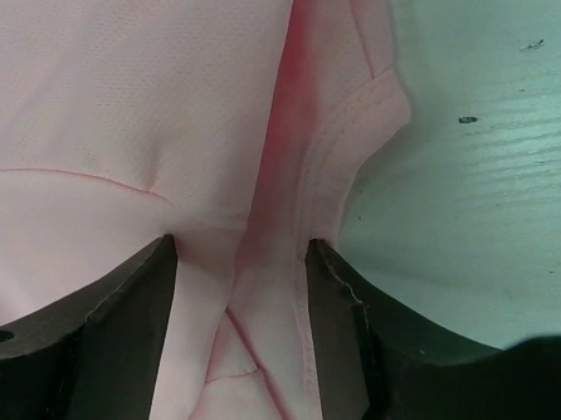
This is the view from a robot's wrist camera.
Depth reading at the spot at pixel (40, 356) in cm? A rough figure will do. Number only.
6
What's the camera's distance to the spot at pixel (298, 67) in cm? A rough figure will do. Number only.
13
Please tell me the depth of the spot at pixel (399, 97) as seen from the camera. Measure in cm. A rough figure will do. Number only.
12
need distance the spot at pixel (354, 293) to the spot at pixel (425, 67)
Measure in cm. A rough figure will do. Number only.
6
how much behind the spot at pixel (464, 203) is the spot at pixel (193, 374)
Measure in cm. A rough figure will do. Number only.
5
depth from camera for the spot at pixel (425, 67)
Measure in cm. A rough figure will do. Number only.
12
